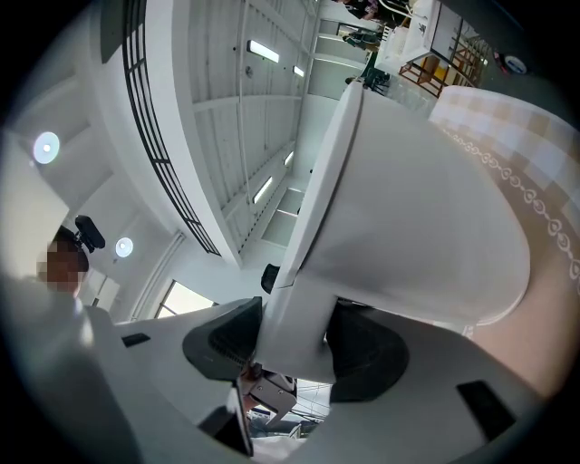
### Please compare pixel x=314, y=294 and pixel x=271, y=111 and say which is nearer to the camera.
pixel x=314, y=294

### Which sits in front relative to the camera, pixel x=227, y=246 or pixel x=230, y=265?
pixel x=227, y=246

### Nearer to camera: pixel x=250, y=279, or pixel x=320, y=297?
pixel x=320, y=297

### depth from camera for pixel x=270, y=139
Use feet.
approx. 12.0 feet

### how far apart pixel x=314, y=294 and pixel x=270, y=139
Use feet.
approx. 15.1 feet

